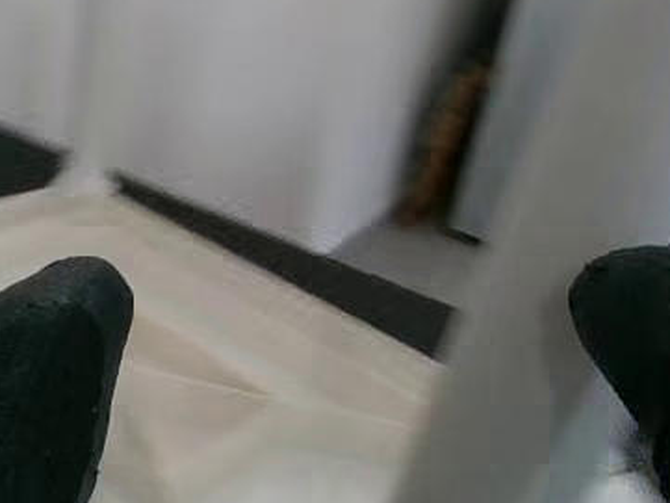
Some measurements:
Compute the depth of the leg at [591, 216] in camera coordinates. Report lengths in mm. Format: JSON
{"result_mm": 99}
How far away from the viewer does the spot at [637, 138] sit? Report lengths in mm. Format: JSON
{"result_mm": 96}
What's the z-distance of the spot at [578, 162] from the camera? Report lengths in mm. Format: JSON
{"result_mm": 99}
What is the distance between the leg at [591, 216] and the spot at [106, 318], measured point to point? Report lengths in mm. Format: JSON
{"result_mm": 63}
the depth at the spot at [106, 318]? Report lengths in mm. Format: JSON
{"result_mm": 92}
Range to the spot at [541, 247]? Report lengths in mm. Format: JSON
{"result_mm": 102}
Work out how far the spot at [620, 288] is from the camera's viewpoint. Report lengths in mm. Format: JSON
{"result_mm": 91}
